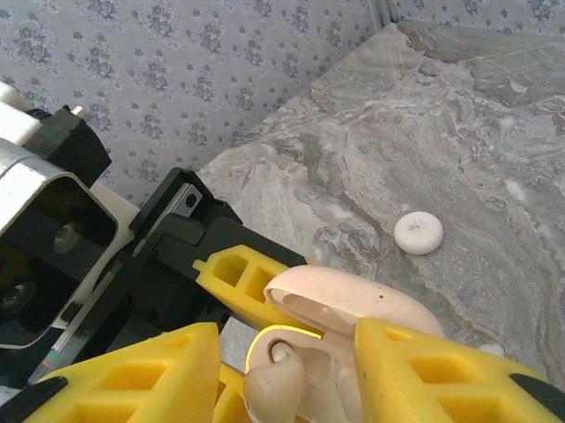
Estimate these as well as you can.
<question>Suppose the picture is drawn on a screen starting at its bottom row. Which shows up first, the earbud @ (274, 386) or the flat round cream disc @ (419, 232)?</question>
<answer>the earbud</answer>
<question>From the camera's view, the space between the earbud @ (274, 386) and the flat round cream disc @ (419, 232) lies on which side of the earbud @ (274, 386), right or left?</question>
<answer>right</answer>
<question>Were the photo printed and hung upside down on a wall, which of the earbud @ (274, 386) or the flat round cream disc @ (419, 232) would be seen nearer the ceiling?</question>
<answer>the earbud</answer>
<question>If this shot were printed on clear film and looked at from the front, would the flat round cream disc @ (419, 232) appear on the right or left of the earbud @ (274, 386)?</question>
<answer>right</answer>
